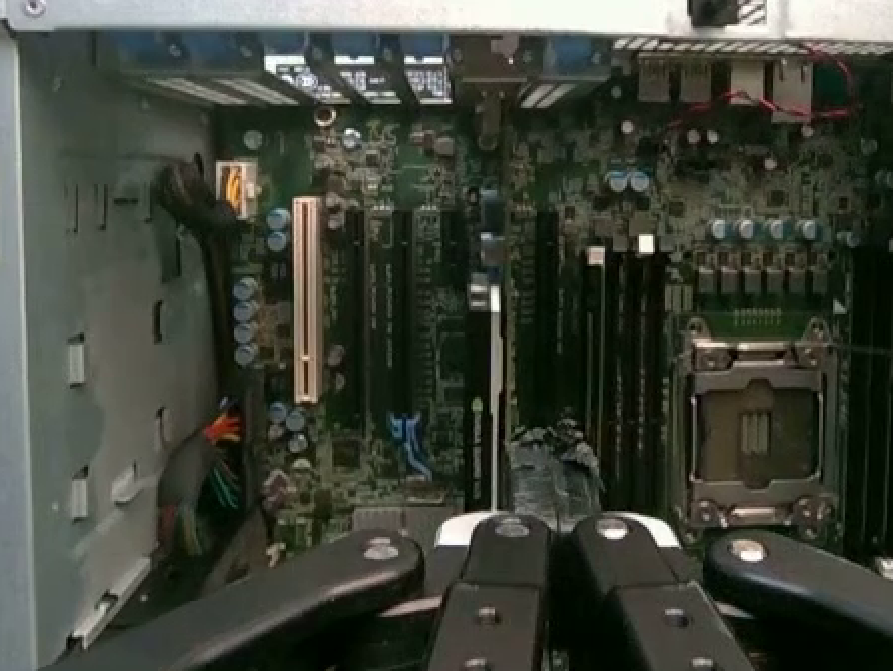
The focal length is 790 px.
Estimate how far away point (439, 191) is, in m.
0.343
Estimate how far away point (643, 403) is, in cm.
34.9
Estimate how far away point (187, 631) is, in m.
0.083
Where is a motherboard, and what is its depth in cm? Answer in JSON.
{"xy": [579, 307], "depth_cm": 34.6}
